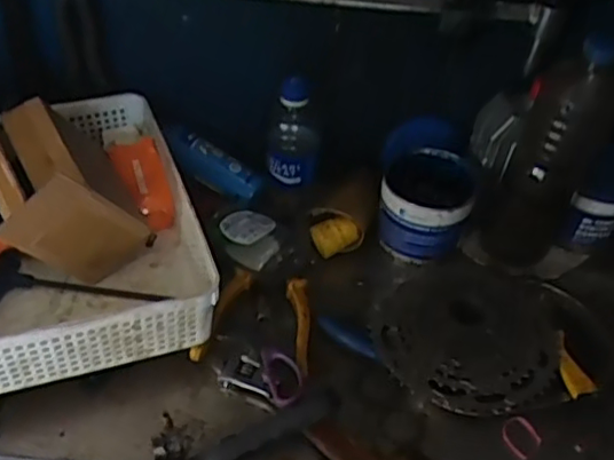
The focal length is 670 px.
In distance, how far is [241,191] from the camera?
812mm

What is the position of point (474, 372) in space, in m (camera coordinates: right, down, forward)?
(0.152, 0.130, 0.621)

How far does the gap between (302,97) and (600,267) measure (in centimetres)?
38.4

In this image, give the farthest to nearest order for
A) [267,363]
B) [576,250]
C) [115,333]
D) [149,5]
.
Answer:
[576,250], [149,5], [267,363], [115,333]

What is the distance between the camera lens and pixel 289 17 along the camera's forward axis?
724 mm

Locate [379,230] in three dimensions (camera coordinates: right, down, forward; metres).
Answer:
(0.082, 0.001, 0.763)

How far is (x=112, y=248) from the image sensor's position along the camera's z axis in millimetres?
673

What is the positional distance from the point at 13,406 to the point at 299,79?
445mm

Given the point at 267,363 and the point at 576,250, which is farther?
the point at 576,250

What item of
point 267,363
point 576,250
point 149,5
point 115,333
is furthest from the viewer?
point 576,250

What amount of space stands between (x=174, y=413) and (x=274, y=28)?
41.0cm

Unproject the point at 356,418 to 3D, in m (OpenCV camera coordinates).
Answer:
(0.045, 0.170, 0.611)

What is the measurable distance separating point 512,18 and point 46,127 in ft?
1.582

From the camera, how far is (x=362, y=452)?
58.2cm

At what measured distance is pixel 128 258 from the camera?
2.317ft

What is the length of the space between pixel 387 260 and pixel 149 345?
293mm

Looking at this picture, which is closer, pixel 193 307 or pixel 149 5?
pixel 193 307

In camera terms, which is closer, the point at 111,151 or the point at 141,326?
the point at 141,326

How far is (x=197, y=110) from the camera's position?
2.691 ft

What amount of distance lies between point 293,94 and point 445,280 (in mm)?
257

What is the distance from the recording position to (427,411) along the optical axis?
25.24 inches

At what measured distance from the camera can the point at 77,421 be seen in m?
0.616

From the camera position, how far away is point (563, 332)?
67.9 cm
